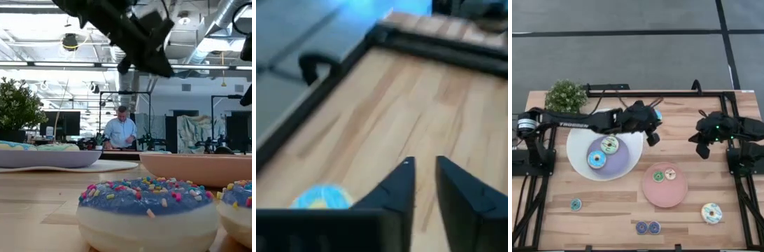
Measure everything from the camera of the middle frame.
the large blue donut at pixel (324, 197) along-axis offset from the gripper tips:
13 cm
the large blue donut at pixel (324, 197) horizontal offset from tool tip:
left by 11 cm
